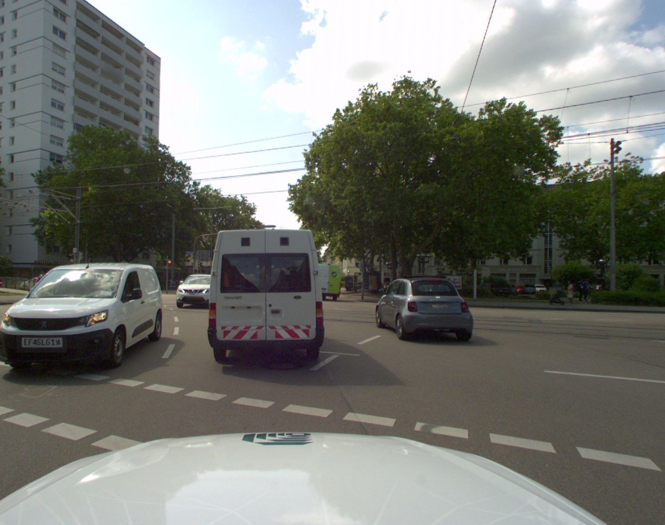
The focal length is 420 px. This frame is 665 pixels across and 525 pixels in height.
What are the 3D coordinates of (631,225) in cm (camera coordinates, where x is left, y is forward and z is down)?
(-3314, 5323, -410)

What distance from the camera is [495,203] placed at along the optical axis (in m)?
40.8

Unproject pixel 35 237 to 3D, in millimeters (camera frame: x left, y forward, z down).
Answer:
(43480, 55164, -3589)

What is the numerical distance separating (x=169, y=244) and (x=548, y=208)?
4935 cm

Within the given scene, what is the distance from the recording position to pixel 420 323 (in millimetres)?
9677

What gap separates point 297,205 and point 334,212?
642cm

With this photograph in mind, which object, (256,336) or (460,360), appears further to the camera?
(460,360)

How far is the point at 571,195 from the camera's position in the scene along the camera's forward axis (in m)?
59.6

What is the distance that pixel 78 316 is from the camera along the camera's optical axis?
6.14 metres

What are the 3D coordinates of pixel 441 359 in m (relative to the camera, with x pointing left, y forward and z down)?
(-1.89, 7.91, 1.75)

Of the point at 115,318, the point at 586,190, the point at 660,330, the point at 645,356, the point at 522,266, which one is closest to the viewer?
the point at 115,318

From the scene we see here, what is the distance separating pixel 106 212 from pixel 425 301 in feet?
160

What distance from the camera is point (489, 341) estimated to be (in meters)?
10.4

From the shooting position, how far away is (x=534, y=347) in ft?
31.7

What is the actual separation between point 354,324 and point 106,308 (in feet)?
26.2

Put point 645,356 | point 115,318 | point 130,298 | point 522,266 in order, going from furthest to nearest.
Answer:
point 522,266 → point 645,356 → point 130,298 → point 115,318

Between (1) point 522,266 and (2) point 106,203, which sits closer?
(2) point 106,203

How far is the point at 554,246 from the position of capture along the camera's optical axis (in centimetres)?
8182

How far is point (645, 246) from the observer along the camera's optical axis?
5306 centimetres

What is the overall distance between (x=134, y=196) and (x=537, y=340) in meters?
50.6

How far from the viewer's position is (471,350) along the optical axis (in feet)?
29.8

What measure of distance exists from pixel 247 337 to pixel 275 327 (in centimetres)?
50

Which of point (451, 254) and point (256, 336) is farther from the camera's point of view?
point (451, 254)
